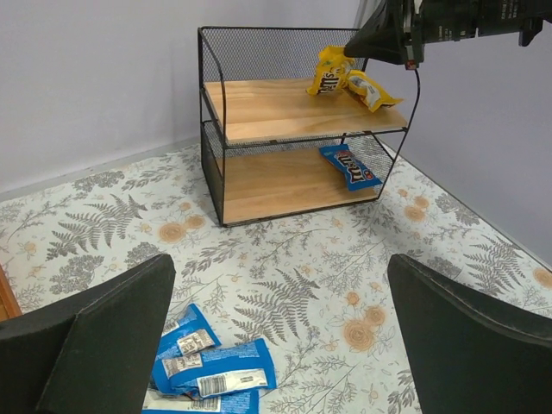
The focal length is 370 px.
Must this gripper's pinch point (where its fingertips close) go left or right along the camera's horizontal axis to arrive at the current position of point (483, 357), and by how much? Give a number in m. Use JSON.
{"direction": "right", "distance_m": 0.042}

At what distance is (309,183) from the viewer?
0.672 m

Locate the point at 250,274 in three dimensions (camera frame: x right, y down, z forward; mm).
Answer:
(-37, 99, 542)

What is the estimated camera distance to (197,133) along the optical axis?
75.3cm

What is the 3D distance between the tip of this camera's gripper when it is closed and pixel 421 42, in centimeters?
35.7

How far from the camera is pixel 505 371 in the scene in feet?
0.231

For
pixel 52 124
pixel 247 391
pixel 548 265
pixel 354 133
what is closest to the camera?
pixel 247 391

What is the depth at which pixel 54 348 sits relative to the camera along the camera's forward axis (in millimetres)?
71

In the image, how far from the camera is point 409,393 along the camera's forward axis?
45.0 cm

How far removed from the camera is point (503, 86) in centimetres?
64.8

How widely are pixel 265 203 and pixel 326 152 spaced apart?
18.5cm

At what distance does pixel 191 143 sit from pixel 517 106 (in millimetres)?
601

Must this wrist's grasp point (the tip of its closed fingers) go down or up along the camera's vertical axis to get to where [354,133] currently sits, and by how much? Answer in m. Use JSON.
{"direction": "up", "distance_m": 0.129}

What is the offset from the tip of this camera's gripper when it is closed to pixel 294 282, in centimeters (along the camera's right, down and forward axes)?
(2.5, 9.0, 39.3)

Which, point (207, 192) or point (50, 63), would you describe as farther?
point (207, 192)

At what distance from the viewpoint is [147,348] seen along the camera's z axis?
0.391 feet

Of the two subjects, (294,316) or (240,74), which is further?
(240,74)

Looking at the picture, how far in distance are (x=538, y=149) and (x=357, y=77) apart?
1.160 feet

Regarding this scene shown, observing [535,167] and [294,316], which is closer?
[294,316]

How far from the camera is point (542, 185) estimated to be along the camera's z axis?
650 mm

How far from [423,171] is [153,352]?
2.706 ft

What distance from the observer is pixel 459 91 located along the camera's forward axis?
71.5cm

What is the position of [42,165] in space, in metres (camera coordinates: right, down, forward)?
(-0.377, -0.068, 0.609)

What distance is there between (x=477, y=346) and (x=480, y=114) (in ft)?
2.417

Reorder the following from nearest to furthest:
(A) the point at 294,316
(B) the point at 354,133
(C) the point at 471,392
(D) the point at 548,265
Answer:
(C) the point at 471,392 → (A) the point at 294,316 → (B) the point at 354,133 → (D) the point at 548,265

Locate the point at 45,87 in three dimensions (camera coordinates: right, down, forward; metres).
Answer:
(-0.331, -0.171, 0.540)

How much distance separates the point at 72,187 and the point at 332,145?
1.618 feet
